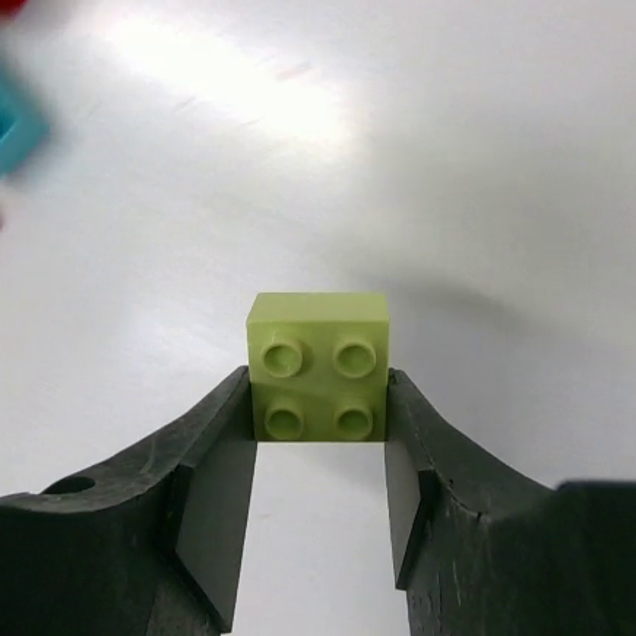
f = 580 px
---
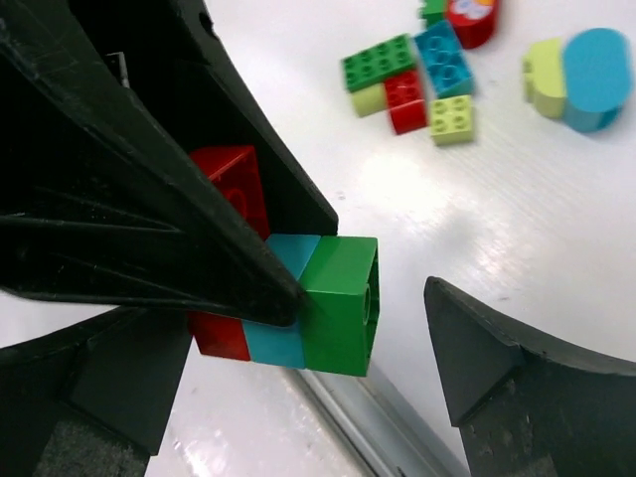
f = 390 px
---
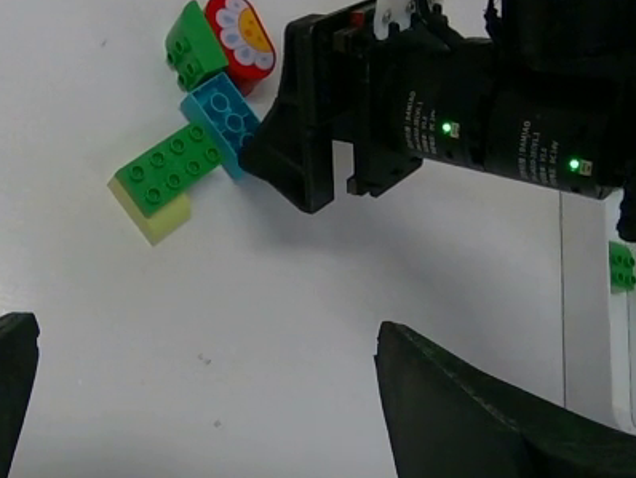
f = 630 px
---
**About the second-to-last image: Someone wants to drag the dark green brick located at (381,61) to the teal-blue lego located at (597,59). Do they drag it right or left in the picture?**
Right.

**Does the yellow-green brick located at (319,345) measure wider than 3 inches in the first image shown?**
No.

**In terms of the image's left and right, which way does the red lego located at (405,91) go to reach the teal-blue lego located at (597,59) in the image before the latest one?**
Right.

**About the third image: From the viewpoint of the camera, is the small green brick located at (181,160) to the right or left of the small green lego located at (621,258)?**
Left.

